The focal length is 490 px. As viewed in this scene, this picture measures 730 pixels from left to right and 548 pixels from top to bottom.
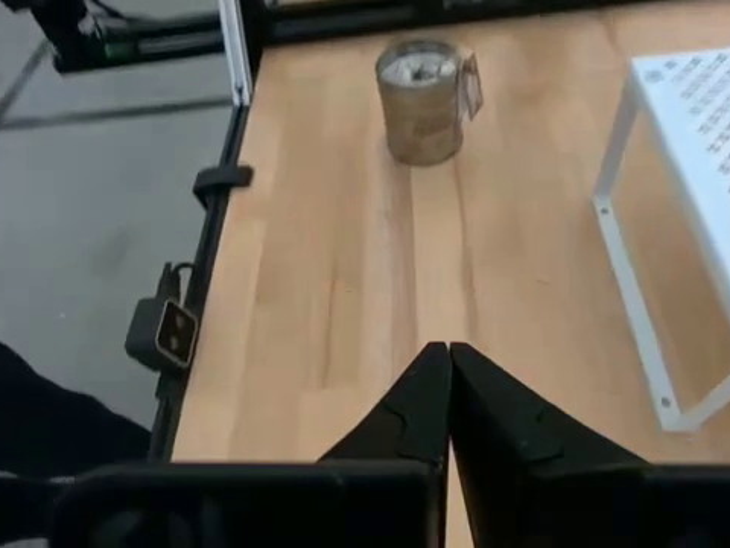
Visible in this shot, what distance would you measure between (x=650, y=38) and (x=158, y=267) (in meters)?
1.540

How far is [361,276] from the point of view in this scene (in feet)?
1.404

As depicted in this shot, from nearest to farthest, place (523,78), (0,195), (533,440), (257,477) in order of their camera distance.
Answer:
1. (257,477)
2. (533,440)
3. (523,78)
4. (0,195)

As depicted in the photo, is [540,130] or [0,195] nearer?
[540,130]

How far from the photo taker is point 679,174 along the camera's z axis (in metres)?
0.265

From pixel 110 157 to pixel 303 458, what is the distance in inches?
81.06

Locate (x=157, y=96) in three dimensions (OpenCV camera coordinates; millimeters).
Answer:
(-923, -792, 2256)

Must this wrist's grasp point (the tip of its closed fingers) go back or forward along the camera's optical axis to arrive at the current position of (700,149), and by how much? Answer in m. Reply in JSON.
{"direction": "forward", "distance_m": 0.162}

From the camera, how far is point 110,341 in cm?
153.9

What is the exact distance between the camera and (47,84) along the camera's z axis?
2441mm

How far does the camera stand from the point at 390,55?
448 millimetres

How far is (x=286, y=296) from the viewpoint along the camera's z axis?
0.430 m

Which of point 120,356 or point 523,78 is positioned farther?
point 120,356

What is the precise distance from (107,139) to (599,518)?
2.428m

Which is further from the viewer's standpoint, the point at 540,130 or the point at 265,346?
the point at 540,130

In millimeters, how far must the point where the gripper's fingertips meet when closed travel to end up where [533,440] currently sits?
47

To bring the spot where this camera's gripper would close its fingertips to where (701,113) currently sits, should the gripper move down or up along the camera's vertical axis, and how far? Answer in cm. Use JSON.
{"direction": "up", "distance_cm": 11.7}

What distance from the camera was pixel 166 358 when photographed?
379 mm

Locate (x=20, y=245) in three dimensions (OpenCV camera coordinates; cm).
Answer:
(-123.3, -10.1, 183.7)

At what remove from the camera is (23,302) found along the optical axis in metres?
1.685

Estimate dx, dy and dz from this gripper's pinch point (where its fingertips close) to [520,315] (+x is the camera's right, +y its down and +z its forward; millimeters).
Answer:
(106, 14, 273)

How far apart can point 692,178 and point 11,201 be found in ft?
7.625

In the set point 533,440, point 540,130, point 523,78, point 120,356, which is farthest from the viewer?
point 120,356

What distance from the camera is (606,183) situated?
41.1 centimetres

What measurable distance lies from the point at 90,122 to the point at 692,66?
2.426m

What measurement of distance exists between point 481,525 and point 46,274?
1990mm

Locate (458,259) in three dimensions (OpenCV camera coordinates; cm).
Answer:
(8.1, -1.2, 42.1)
